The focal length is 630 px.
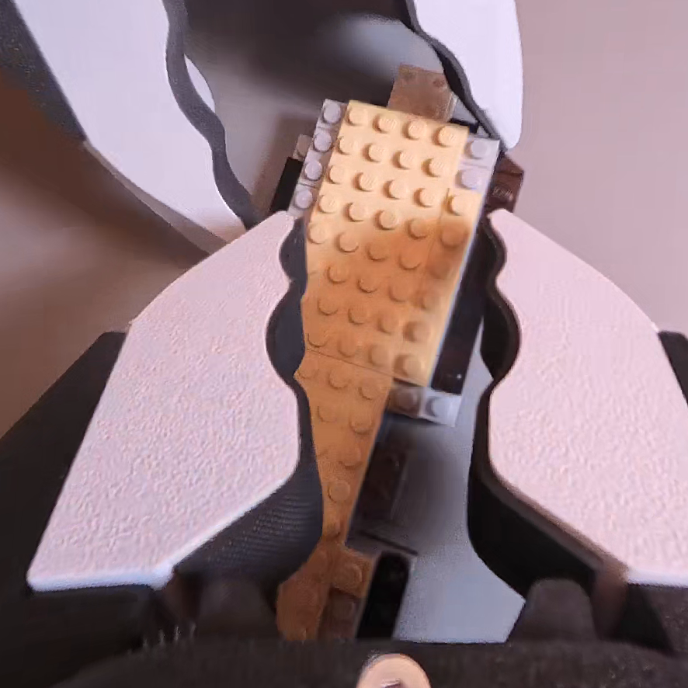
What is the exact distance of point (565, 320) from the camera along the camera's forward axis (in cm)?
9.4

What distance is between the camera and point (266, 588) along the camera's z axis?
8.1 cm

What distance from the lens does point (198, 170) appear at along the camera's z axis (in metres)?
0.140

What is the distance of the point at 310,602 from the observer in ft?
0.500

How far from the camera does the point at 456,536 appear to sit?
0.164 metres

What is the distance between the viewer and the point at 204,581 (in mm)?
70

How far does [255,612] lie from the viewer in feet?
0.208

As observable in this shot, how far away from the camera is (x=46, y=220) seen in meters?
0.200
